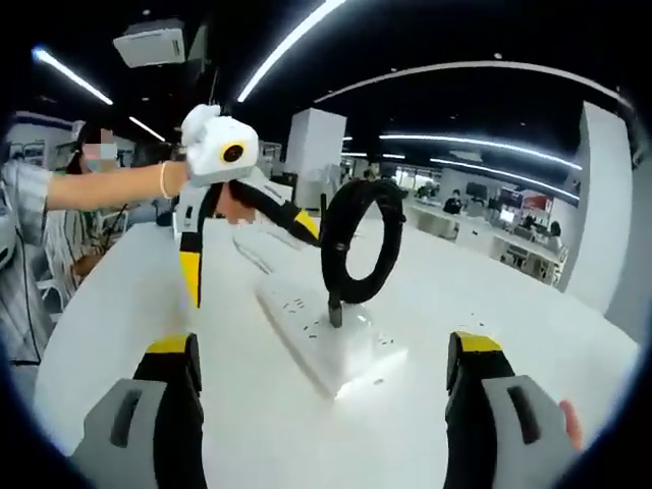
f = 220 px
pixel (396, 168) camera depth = 457 cm
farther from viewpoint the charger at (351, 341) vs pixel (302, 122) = Pixel (302, 122)
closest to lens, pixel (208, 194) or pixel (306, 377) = Pixel (306, 377)
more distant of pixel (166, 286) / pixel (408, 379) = Pixel (166, 286)
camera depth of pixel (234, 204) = 25 cm
